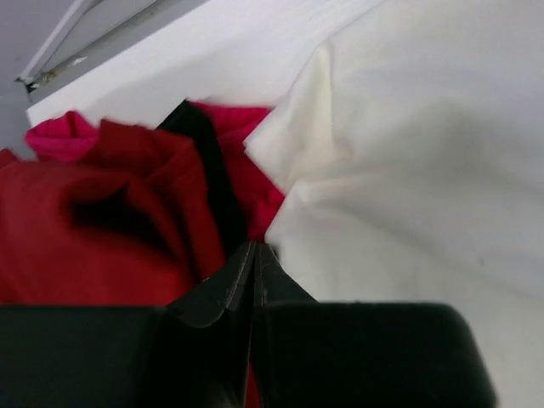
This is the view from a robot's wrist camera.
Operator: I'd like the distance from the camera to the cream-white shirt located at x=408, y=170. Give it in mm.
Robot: 156 millimeters
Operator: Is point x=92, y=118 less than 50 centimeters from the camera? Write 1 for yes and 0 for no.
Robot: 1
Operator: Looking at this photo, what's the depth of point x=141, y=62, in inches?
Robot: 8.6 inches
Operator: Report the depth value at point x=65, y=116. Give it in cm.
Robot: 25.5 centimeters
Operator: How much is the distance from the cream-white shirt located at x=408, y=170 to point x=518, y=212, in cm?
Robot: 4.8 centimeters
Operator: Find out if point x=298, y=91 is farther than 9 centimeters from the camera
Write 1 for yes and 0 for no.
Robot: 1
